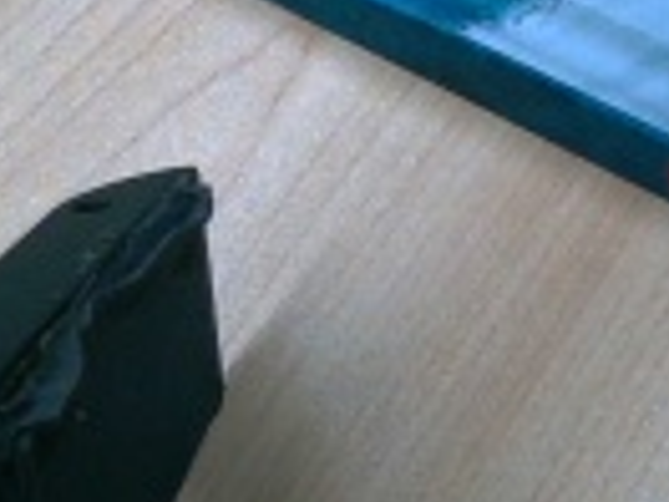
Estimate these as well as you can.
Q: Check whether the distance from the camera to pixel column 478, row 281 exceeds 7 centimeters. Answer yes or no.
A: yes
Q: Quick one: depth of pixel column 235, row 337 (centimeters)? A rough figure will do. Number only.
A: 11
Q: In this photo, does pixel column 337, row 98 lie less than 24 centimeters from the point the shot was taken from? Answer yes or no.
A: yes
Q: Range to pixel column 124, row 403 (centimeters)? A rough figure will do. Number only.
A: 8
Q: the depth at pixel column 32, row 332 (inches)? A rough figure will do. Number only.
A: 3
